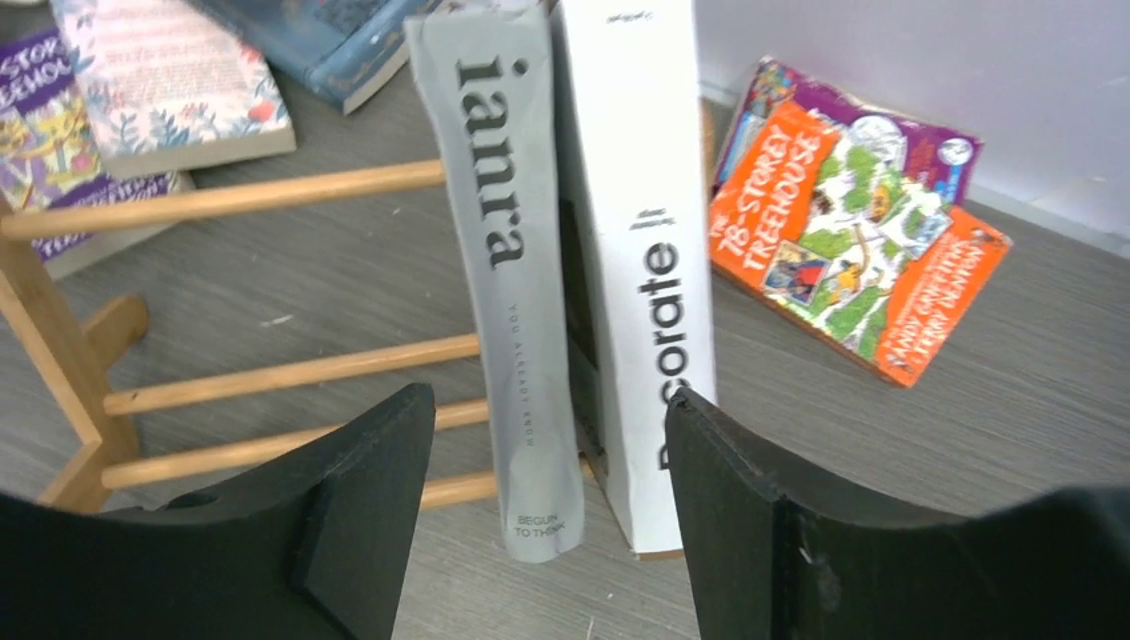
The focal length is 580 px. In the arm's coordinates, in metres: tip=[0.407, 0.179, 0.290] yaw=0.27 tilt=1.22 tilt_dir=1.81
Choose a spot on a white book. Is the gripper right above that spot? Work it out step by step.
White book: pixel (629, 120)
Going straight down, the gripper lands at: (534, 447)
Offset right in the image ≈ 0.027 m
Offset up in the image ≈ 0.092 m
Image right, in the arm's axes = (cos(yaw), sin(yaw)) = (cos(0.27), sin(0.27)) = (0.964, 0.267)
Image up, in the arm's axes = (-sin(yaw), cos(yaw)) = (-0.267, 0.964)
Move = offset right × image right + offset up × image up = 0.027 × (0.964, 0.267) + 0.092 × (-0.267, 0.964) = (0.001, 0.096) m
New position = tip + move = (0.407, 0.179) + (0.001, 0.096) = (0.408, 0.275) m
Length of the move = √(0.001² + 0.096²) = 0.096 m
Lined up (within 0.02 m)? 0.096 ≥ 0.02, so no
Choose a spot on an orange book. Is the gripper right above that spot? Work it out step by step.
Orange book: pixel (869, 259)
Going straight down, the gripper lands at: (534, 447)
Offset right in the image ≈ 0.251 m
Offset up in the image ≈ 0.157 m
Image right, in the arm's axes = (cos(yaw), sin(yaw)) = (cos(0.27), sin(0.27)) = (0.964, 0.267)
Image up, in the arm's axes = (-sin(yaw), cos(yaw)) = (-0.267, 0.964)
Move = offset right × image right + offset up × image up = 0.251 × (0.964, 0.267) + 0.157 × (-0.267, 0.964) = (0.200, 0.218) m
New position = tip + move = (0.407, 0.179) + (0.200, 0.218) = (0.607, 0.397) m
Length of the move = √(0.200² + 0.218²) = 0.296 m
Lined up (within 0.02 m)? 0.296 ≥ 0.02, so no
